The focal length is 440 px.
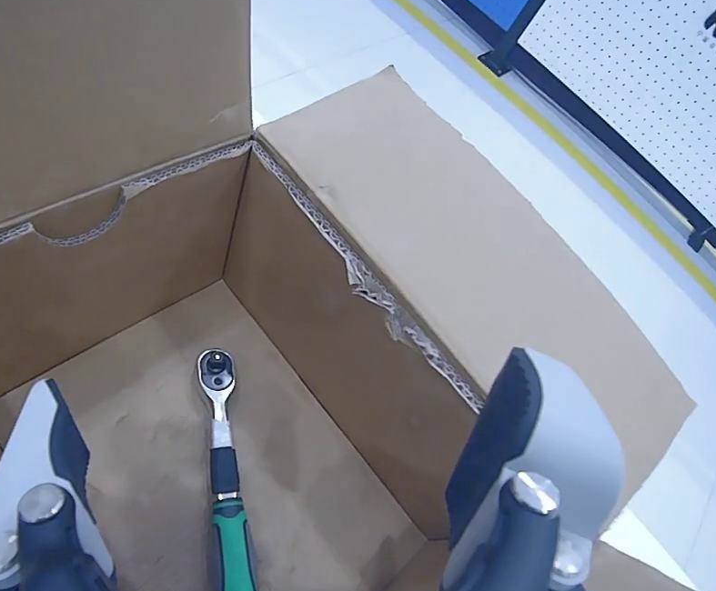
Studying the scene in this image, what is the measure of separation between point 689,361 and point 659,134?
0.971 metres

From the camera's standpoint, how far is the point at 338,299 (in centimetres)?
29.2

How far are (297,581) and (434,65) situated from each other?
2067 millimetres

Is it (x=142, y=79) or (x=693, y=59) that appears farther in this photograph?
(x=693, y=59)

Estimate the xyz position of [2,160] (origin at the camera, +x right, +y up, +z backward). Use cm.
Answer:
(-15.9, 6.2, -18.0)

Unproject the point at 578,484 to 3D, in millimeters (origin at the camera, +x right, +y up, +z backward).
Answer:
(40, -35, -83)

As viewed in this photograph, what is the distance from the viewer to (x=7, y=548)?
0.070 m

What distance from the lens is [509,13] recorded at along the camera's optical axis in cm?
204.2

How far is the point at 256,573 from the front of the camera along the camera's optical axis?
0.944 ft

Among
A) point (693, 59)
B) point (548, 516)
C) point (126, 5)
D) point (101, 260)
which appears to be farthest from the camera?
point (693, 59)

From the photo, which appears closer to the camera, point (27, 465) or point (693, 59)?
point (27, 465)

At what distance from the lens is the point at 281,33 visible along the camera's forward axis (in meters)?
1.640

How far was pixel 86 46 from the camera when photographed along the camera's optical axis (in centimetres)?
18.1

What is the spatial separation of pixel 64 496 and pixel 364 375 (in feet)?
0.813

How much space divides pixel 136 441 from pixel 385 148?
275 mm

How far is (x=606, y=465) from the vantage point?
0.084 metres

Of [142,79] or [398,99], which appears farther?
[398,99]

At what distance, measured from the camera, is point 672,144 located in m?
1.964

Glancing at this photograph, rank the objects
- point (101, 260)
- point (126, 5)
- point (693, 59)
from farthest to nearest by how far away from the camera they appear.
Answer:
point (693, 59) → point (101, 260) → point (126, 5)

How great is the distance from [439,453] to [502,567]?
9.12 inches

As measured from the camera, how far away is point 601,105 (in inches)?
81.43

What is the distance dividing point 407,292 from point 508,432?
0.563 ft

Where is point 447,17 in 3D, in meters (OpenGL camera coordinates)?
(0.429, 1.346, -2.223)
